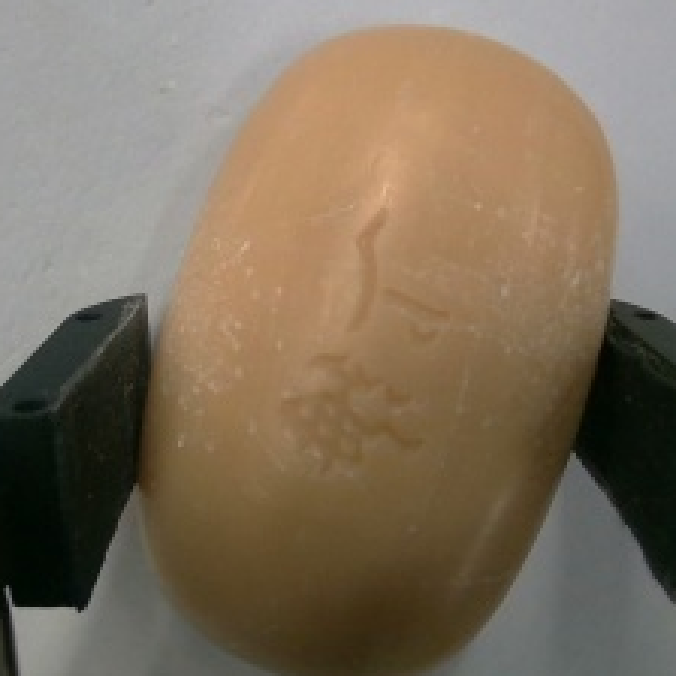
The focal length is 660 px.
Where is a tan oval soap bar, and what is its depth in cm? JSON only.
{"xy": [384, 318], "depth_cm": 7.6}
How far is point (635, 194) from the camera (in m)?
0.108
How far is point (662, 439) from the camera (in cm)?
7.6
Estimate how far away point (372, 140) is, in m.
0.080
